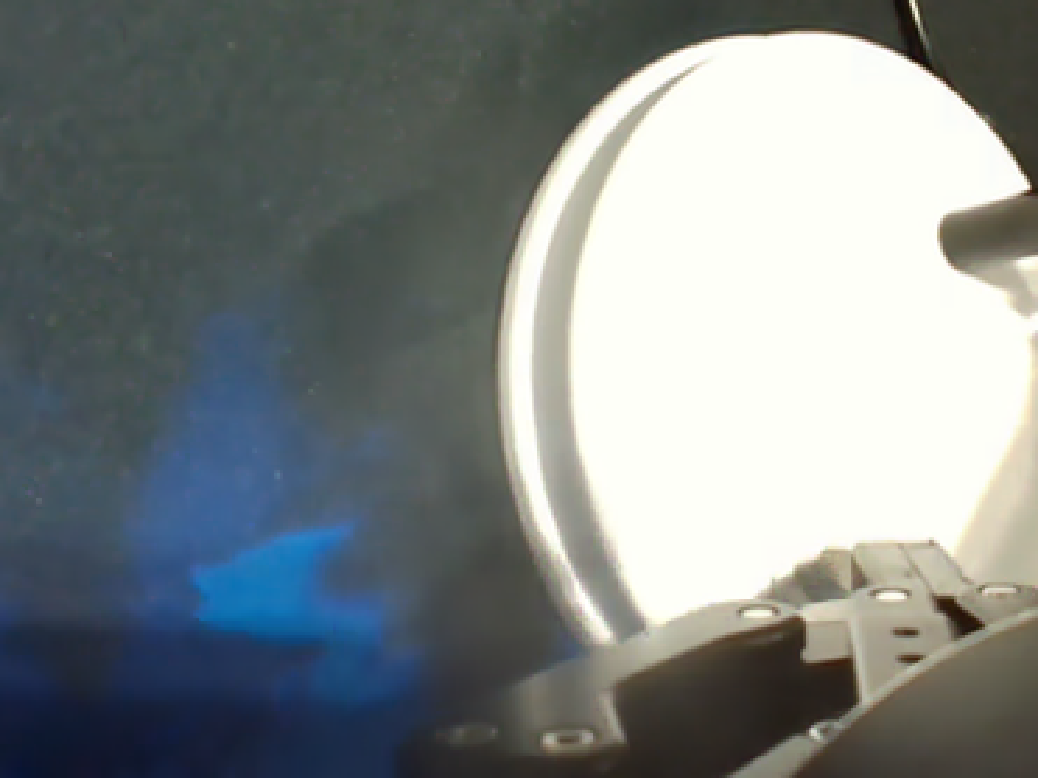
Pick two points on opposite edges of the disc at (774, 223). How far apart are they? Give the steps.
True span ≈ 9.8 cm
Endpoints: (754, 38), (812, 555)
Apparent span = √((812 − 754)² + (555 − 38)²) = 520 px
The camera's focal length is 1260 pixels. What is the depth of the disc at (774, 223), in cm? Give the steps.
Depth = focal length × true span ÷ apparent span = 1260 × 9.8 ÷ 520 = 23.7 cm
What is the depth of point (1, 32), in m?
0.180
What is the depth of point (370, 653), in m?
0.201
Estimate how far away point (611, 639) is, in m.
0.220
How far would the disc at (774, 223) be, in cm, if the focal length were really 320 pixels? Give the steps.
Depth = focal length × true span ÷ apparent span = 320 × 9.8 ÷ 520 = 6.0 cm
